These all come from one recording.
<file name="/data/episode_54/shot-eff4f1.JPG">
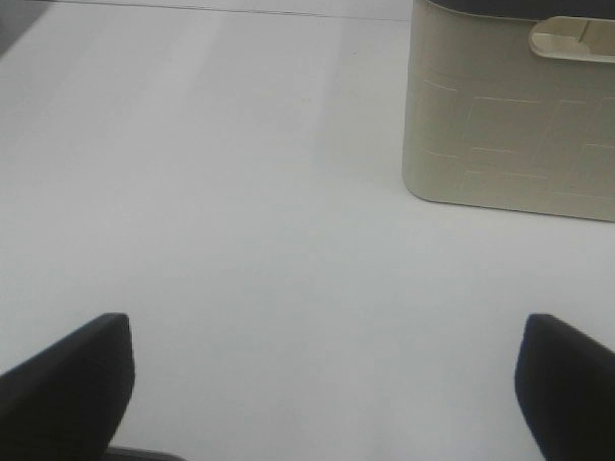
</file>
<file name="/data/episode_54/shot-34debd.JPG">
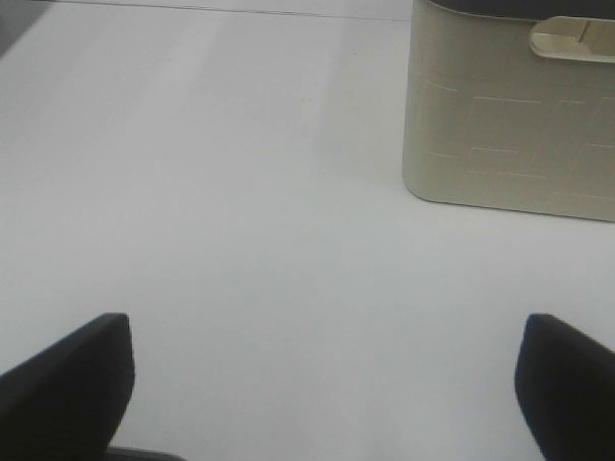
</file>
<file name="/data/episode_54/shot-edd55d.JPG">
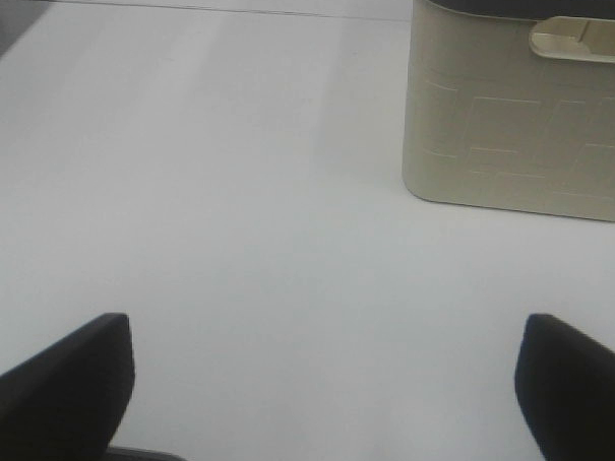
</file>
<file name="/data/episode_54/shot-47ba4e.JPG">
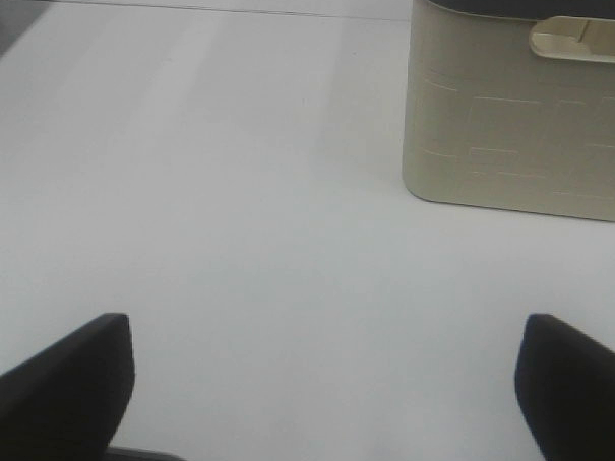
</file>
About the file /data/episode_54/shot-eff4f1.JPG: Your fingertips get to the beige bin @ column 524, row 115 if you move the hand 149 mm to the right, 10 mm up and 268 mm forward.
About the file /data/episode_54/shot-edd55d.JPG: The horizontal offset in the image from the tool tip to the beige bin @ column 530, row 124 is 156 mm to the right.
